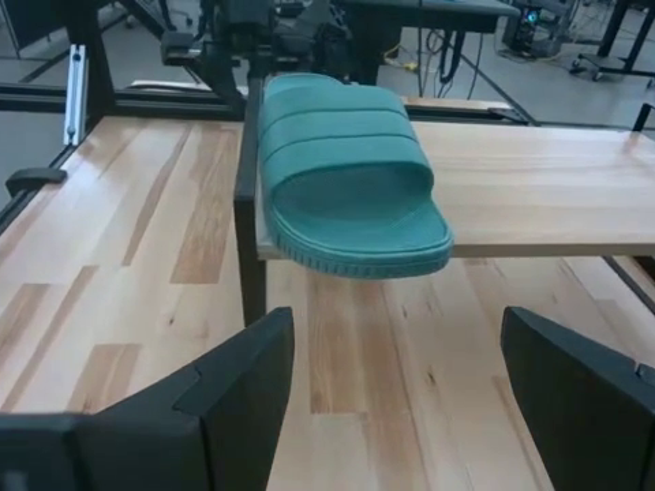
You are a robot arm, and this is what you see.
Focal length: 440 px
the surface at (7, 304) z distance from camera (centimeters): 40.5
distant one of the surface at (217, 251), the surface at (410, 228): surface at (217, 251)
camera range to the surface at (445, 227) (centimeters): 23.7
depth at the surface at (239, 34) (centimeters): 57.8
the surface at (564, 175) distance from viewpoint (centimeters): 35.2
